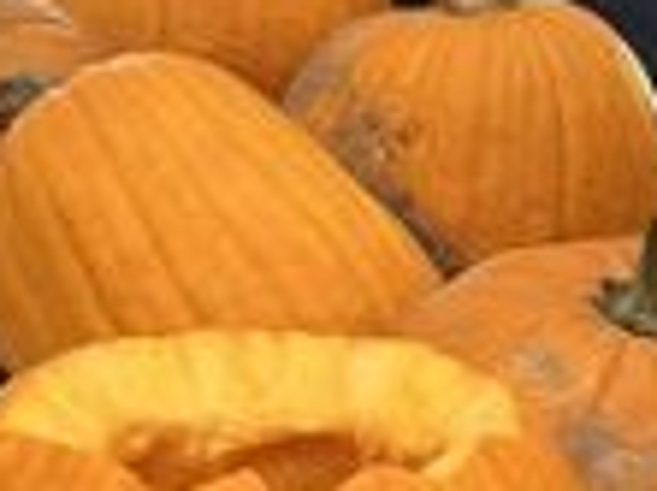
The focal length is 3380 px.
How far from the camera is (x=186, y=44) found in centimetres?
156

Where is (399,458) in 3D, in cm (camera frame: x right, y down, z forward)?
(2, 6, 101)

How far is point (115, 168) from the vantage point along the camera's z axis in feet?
4.20

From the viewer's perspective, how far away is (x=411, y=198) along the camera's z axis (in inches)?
54.1

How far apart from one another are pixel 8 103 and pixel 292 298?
238mm

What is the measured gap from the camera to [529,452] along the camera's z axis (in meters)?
1.01

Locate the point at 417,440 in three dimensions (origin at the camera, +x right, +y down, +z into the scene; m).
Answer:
(0.03, 0.06, 1.02)

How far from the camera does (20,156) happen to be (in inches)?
51.6

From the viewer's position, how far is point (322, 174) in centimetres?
129

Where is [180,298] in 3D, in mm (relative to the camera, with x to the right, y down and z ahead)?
(-54, 20, 1253)

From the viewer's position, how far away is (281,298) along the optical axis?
4.08 feet

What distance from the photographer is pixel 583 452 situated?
1.09 m

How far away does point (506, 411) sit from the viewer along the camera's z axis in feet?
3.35
